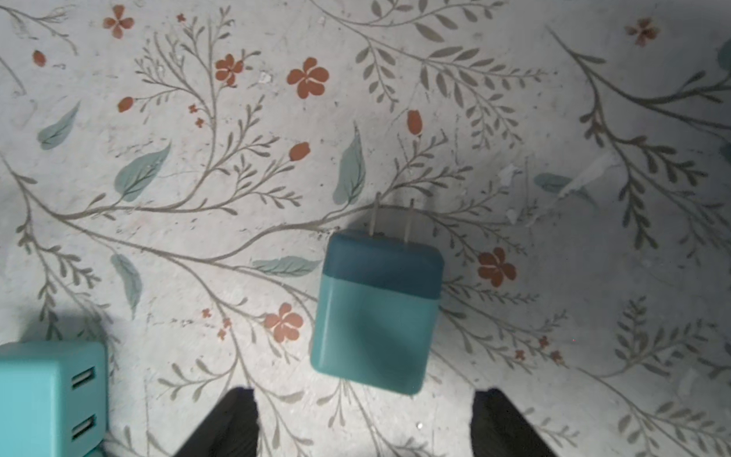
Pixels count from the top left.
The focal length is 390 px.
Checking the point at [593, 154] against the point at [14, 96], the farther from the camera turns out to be the point at [14, 96].
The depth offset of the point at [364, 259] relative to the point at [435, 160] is -2.1cm.
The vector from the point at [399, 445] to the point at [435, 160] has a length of 10.6cm.
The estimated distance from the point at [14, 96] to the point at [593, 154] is 25.7cm.
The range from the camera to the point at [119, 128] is 17.5cm.
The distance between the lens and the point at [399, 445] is 16.3cm.
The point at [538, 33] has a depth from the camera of 15.0cm.
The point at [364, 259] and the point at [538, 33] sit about 10.9cm from each other.
